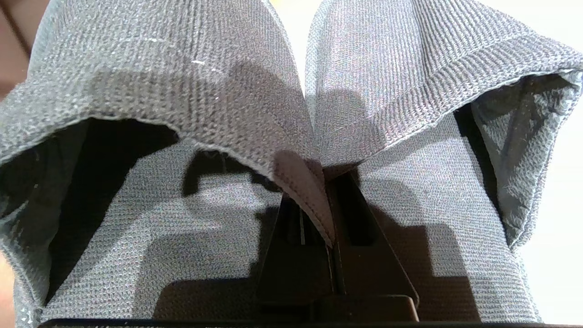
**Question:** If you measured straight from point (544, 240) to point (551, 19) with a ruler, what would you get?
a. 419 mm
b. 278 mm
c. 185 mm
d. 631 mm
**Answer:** b

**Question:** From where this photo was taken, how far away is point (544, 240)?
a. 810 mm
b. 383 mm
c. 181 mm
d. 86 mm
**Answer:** b

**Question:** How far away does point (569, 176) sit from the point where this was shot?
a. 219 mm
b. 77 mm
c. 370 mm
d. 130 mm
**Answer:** c

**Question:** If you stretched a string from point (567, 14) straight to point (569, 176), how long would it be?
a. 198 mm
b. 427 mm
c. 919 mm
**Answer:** a

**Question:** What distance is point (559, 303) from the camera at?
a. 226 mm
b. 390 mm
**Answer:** b

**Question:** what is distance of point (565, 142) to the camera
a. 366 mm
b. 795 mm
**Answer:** a

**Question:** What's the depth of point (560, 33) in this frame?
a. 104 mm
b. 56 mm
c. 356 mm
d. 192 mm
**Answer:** c

